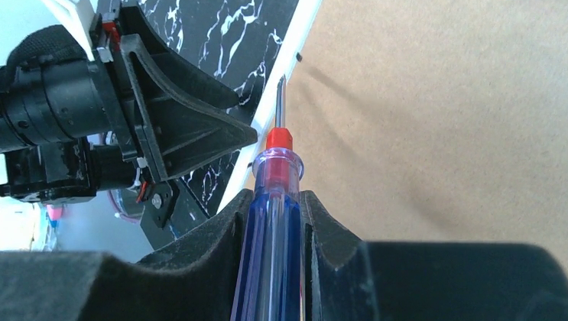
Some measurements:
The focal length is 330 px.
Check if the spot at column 382, row 43 is closer to camera than the spot at column 157, row 52. Return a boolean.
true
What depth would a depth sensor at the camera report for the spot at column 491, row 213? Roughly is fine.
It's roughly 0.18 m from the lens.
What distance separates the spot at column 382, row 43 from the spot at column 491, row 213? Roughly is fine.
Roughly 0.12 m in a straight line.
Could you check if the spot at column 528, row 215 is closer to the camera than 0.26 m? Return a boolean.
true
Say the depth of the spot at column 232, row 43. Roughly is fine.
I'd estimate 0.33 m.
what is distance between the spot at column 528, row 215 and the spot at column 232, row 43
Roughly is fine.
They're about 0.28 m apart.
How far off is the spot at column 146, row 33 from the spot at column 194, row 48? Roughly is fine.
About 0.11 m apart.
